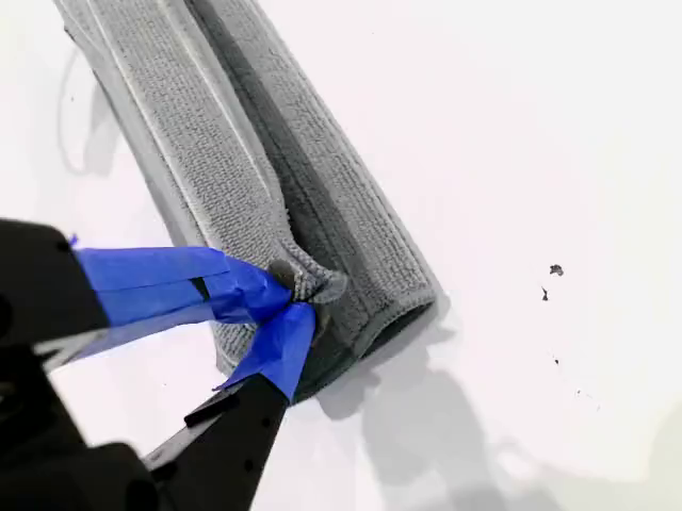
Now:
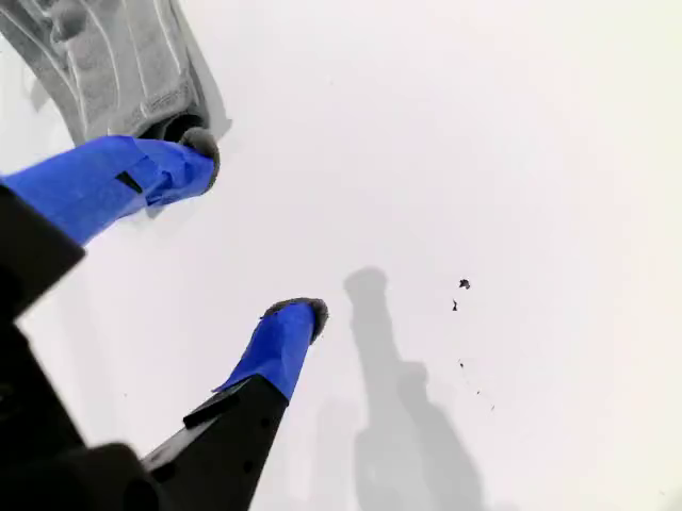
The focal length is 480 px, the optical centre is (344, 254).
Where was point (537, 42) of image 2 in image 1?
out of view
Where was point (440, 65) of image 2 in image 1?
out of view
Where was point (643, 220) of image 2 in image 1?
out of view
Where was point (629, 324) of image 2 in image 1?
out of view
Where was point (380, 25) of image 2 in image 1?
out of view
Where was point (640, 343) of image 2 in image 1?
out of view
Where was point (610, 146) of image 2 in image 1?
out of view
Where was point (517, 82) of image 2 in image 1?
out of view
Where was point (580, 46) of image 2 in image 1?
out of view
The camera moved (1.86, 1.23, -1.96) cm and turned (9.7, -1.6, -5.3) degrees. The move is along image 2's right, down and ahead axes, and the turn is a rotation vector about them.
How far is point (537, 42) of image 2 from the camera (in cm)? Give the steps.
Match in image 1: out of view, so can't triangulate
Estimated depth ~ 15.7 cm
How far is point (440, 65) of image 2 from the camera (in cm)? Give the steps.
Match in image 1: out of view, so can't triangulate
Estimated depth ~ 17.5 cm
